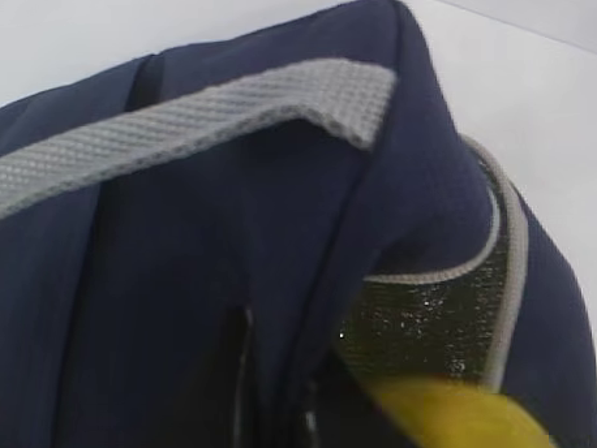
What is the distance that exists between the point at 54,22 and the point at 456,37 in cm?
31.4

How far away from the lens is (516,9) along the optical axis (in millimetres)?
526

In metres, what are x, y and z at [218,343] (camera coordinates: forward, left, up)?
(0.101, 0.013, -0.019)

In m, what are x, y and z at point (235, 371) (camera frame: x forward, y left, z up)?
(0.092, 0.009, -0.021)

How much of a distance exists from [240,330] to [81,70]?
0.309 meters

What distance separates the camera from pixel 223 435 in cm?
7.7

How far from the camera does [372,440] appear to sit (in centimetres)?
7.8

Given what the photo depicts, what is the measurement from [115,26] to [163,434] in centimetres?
36.0

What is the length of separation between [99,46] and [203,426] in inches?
13.67

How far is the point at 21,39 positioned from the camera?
0.358 meters

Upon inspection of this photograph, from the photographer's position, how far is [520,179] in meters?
0.505

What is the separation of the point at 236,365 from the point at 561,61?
55.7 cm

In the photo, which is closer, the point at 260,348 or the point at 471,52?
the point at 260,348

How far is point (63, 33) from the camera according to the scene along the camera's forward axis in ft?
1.219

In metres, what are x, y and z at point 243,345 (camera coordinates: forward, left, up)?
(0.100, 0.009, -0.019)

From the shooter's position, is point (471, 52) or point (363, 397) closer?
point (363, 397)

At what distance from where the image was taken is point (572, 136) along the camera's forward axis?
54.7 centimetres

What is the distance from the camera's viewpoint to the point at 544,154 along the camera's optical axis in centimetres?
52.4

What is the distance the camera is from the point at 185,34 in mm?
409
